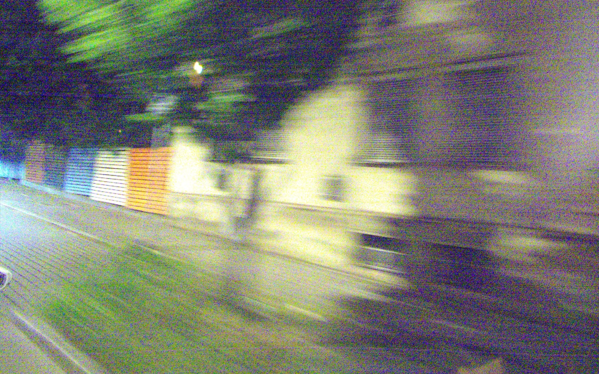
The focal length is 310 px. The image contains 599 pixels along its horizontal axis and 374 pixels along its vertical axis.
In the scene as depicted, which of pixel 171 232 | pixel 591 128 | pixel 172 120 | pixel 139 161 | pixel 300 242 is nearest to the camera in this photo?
pixel 172 120

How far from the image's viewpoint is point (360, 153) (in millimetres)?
5713

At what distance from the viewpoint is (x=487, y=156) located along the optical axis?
4726mm

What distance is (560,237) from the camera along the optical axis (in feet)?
13.2

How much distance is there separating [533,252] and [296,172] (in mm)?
4048

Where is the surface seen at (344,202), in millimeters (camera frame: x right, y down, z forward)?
(801, 132, 5655)

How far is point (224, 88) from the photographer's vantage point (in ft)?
9.14

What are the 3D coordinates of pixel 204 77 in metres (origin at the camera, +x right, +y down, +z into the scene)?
(-0.75, -0.88, 2.39)

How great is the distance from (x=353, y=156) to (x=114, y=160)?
27.6ft

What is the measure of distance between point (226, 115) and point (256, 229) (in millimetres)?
3292

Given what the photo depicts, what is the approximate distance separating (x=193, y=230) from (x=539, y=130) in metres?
7.09

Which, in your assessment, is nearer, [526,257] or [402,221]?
[526,257]

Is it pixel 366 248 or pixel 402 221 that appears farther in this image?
pixel 366 248

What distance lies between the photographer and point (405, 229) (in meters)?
5.05

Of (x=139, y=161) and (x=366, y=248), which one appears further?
(x=139, y=161)

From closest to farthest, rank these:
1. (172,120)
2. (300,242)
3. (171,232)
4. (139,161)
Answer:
(172,120) → (300,242) → (171,232) → (139,161)

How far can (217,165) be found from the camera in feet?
10.9

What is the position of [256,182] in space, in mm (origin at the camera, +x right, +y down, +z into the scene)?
(-974, -265, 6777)

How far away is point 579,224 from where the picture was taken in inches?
158

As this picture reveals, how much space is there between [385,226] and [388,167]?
0.98 m

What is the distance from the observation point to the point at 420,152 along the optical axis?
5063 mm

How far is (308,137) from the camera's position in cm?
616

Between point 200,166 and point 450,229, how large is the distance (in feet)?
19.2
